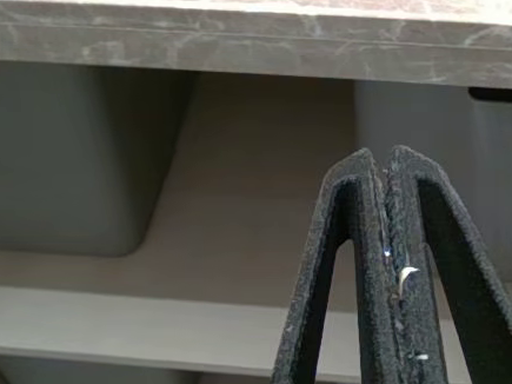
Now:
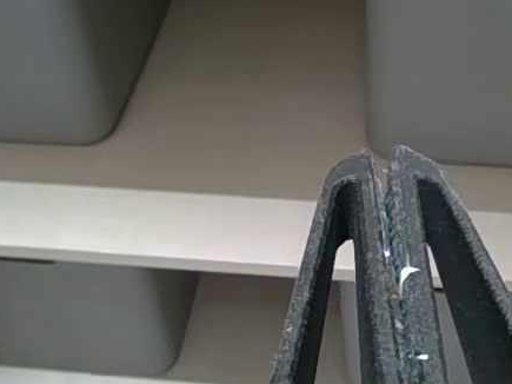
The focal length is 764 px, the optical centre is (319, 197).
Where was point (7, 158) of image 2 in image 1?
[51, 267]
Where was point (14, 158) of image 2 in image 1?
[57, 267]
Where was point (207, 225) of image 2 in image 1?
[222, 331]
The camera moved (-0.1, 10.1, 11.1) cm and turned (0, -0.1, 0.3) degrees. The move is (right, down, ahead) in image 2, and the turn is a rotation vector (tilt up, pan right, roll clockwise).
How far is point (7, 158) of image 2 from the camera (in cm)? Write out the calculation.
In image 1: (51, 267)
Lens distortion: small
Corrected for the turn = (51, 267) rotated by (0, 0.1, -0.3) degrees = (53, 268)
Parallax in y = 268 − 158 = 110 px
Pixels from centre = 268 − 197 = 71 px
Depth = (focal length × move down − pixels from centre × move ahead) / parallax = (764 × 10.1 − 71 × 11.1) / 110 = (7716.4 − 788.1) / 110 = 6928.3 / 110 = 63.0 cm
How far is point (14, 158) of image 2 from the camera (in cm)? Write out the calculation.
In image 1: (57, 267)
Lens distortion: small
Corrected for the turn = (57, 267) rotated by (0, 0.1, -0.3) degrees = (59, 268)
Parallax in y = 268 − 158 = 110 px
Pixels from centre = 268 − 197 = 71 px
Depth = (focal length × move down − pixels from centre × move ahead) / parallax = (764 × 10.1 − 71 × 11.1) / 110 = (7716.4 − 788.1) / 110 = 6928.3 / 110 = 63.0 cm
